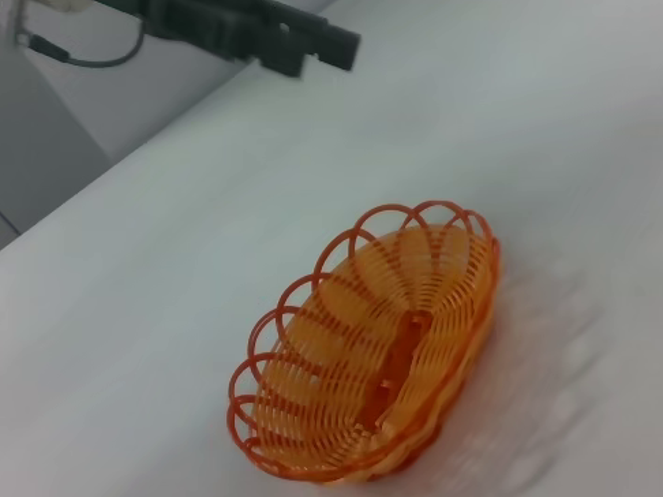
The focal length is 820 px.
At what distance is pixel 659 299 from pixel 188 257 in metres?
0.43

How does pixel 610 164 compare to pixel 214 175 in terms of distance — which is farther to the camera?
pixel 214 175

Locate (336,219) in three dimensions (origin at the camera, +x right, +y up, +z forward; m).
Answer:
(0.004, 0.024, 0.678)

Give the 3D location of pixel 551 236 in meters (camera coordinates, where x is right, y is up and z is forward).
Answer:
(0.143, 0.008, 0.541)

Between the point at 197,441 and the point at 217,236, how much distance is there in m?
0.23

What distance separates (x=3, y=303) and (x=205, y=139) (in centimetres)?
28.0

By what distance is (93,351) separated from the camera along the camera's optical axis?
0.72 meters

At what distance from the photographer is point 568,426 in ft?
1.44

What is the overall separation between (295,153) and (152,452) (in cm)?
32.9

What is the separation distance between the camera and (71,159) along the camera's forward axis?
5.097ft

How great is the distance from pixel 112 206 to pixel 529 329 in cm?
56.8

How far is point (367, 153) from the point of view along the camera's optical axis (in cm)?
72.9

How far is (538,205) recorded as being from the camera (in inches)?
22.41

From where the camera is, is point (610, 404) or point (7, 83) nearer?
point (610, 404)

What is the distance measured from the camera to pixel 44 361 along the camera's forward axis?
0.75 m

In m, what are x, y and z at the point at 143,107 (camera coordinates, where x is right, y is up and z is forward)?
(-0.228, 0.172, 0.997)

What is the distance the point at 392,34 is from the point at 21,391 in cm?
51.5

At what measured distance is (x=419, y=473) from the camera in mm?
464

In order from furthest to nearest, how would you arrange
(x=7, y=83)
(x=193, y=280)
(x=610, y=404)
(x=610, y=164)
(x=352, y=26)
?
(x=7, y=83)
(x=352, y=26)
(x=193, y=280)
(x=610, y=164)
(x=610, y=404)

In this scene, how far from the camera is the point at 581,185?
22.10 inches

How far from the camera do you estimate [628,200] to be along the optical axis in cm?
53.0

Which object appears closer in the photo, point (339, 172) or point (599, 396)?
point (599, 396)

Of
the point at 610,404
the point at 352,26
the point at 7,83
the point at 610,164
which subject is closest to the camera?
the point at 610,404
